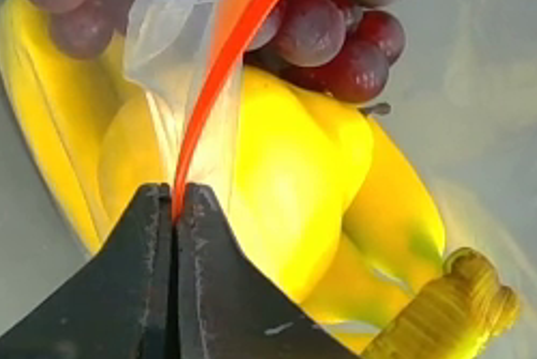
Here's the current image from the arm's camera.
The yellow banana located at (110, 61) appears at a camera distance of 264 mm.
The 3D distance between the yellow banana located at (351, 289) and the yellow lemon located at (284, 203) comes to 46 mm.
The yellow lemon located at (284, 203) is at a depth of 238 mm.
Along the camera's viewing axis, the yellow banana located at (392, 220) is 273 mm out.
